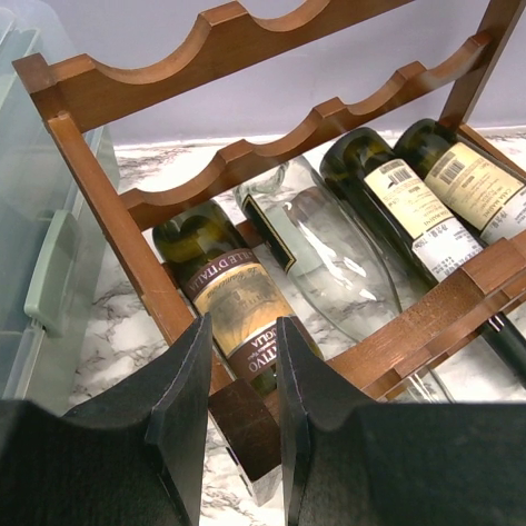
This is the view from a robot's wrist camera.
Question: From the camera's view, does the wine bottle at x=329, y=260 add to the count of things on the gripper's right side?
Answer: yes

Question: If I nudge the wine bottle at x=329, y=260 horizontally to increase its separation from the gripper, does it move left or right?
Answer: right

